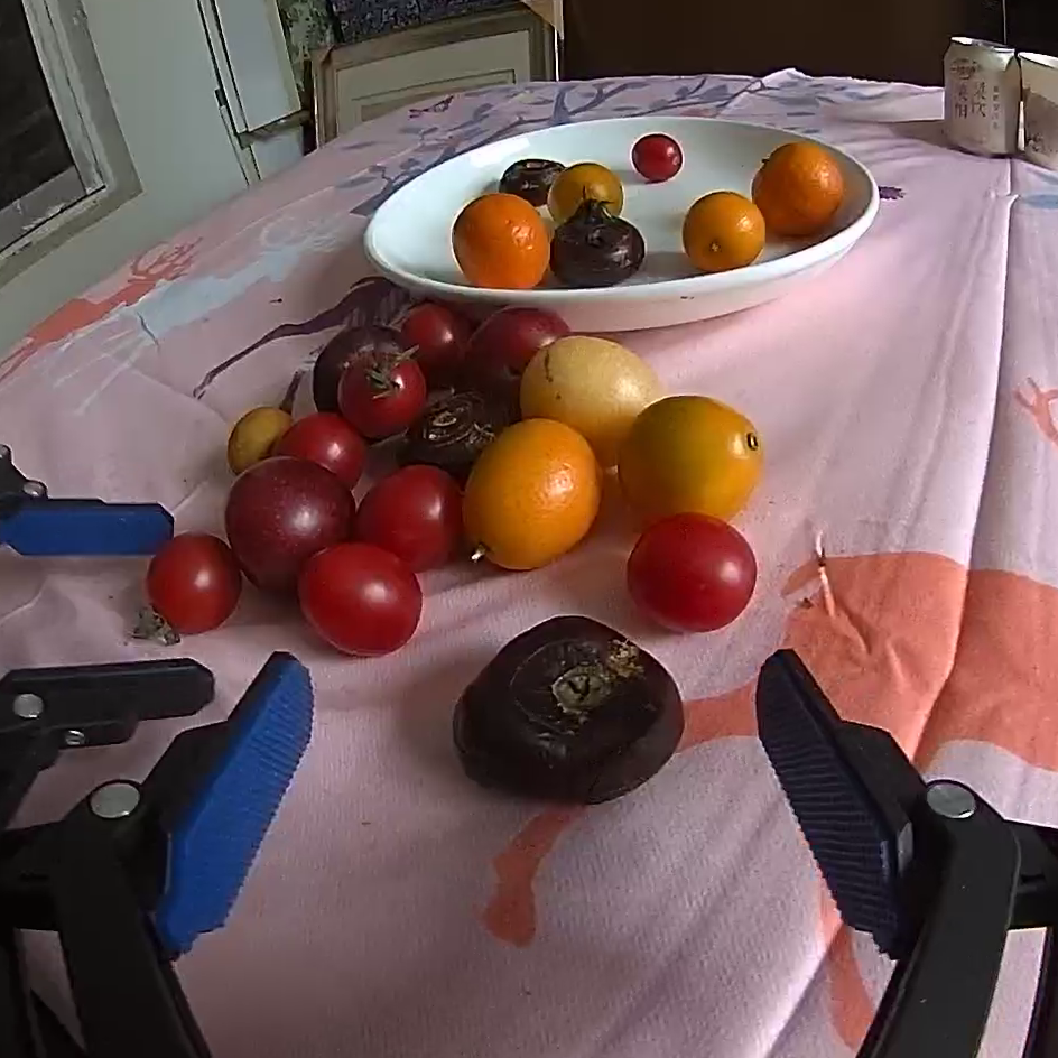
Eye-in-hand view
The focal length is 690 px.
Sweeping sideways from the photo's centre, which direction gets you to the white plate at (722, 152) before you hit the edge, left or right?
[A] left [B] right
B

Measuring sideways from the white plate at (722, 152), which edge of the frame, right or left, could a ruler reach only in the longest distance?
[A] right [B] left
B

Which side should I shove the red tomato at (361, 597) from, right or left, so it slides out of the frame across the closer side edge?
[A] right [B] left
A

